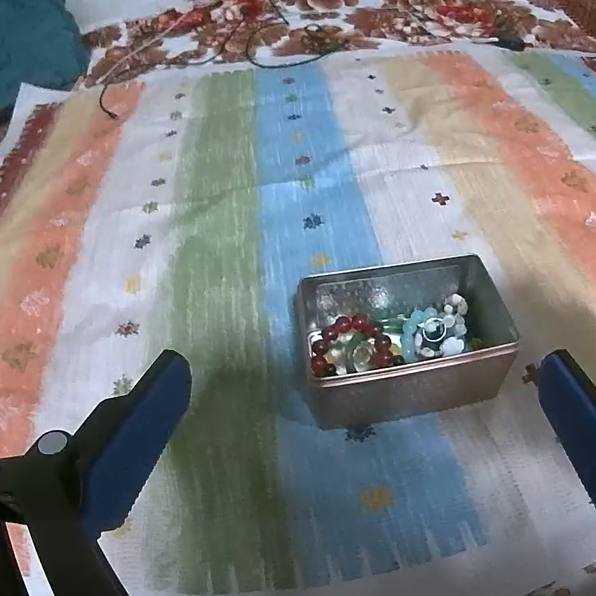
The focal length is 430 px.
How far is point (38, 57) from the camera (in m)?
0.681
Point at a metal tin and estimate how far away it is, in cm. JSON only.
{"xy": [362, 398], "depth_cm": 26.3}
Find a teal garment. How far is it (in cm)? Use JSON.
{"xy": [19, 37], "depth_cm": 67.7}
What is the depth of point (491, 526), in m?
0.217
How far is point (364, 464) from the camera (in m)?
0.263
